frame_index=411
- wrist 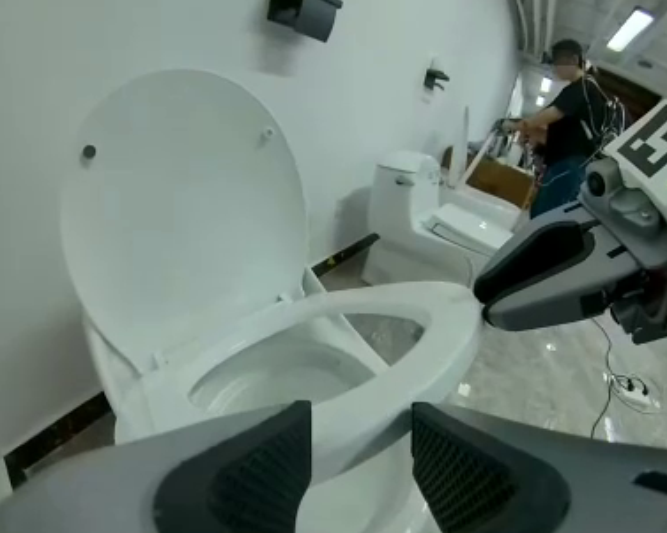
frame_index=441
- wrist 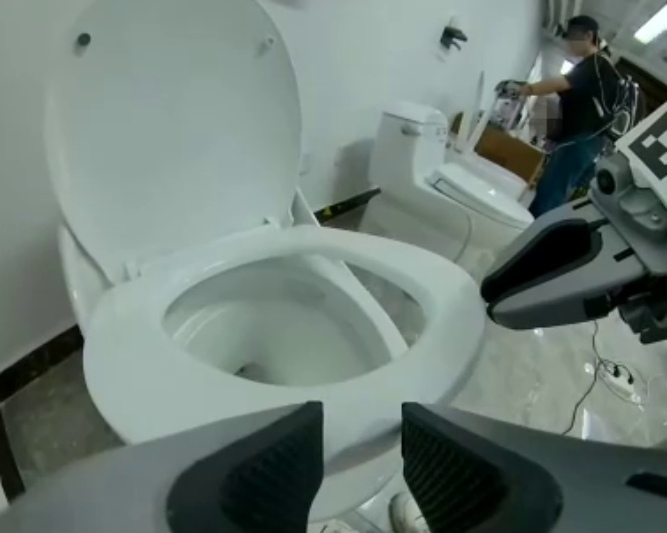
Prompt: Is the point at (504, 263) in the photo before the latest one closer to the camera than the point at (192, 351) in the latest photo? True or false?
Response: true

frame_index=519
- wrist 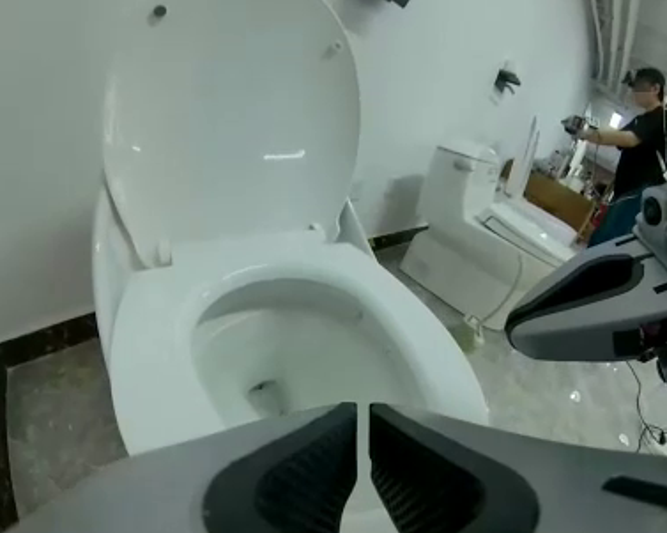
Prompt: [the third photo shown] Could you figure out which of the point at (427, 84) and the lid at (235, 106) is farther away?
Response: the point at (427, 84)

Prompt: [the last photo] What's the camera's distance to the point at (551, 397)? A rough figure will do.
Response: 31 in

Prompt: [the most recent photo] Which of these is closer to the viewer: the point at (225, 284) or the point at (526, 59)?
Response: the point at (225, 284)

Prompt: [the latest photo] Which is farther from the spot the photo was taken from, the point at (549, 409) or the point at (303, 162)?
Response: the point at (549, 409)

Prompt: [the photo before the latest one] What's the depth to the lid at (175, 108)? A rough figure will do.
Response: 12 in

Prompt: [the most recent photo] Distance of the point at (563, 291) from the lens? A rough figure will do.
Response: 6 in

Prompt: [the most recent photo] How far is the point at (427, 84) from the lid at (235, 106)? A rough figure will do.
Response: 37 in

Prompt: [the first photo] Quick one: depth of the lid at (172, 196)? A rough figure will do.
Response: 14 in

